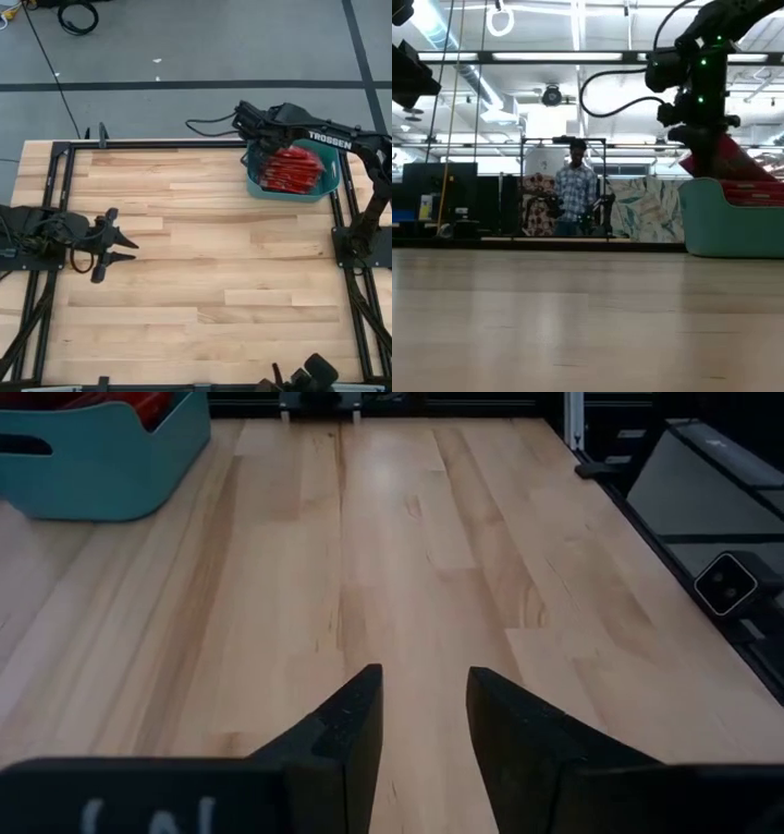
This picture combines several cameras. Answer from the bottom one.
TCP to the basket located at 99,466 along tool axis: 28.9 cm
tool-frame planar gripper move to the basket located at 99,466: left by 28.3 cm / up by 6.2 cm
